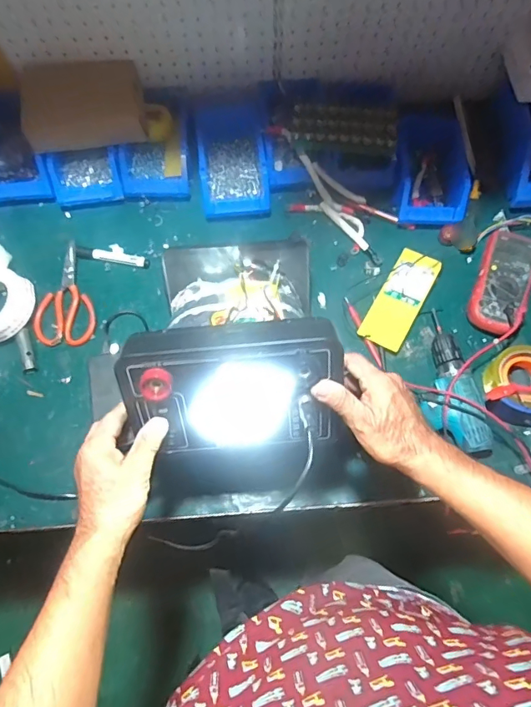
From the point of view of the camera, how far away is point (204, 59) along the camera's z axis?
78.6cm

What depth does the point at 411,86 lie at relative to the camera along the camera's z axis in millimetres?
852

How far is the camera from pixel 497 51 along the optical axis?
798 mm

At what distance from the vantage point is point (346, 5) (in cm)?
71.3

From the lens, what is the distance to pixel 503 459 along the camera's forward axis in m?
0.702

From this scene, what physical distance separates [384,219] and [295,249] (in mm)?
213

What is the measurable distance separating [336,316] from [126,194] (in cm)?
42.5

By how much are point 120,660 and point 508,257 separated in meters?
1.327

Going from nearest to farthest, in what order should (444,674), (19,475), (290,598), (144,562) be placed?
1. (444,674)
2. (290,598)
3. (19,475)
4. (144,562)

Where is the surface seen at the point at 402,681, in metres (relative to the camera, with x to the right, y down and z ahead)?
(0.079, 0.190, 0.268)

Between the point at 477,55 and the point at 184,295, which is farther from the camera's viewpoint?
the point at 477,55

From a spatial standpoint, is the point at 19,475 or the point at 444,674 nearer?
the point at 444,674

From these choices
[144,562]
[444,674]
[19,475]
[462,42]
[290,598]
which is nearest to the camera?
[444,674]

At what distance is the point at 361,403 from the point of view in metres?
0.468

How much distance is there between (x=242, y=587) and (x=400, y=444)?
1.012 metres

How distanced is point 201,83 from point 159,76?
7.4 centimetres

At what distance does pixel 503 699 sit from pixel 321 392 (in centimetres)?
28.1

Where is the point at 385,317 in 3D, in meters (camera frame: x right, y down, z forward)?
(0.197, -0.059, 0.761)

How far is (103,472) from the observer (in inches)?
17.32

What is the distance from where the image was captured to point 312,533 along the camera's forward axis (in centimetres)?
128.3

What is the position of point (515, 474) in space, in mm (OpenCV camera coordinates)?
(377, 182, 696)

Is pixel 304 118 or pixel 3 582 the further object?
pixel 3 582

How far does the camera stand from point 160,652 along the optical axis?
49.14 inches
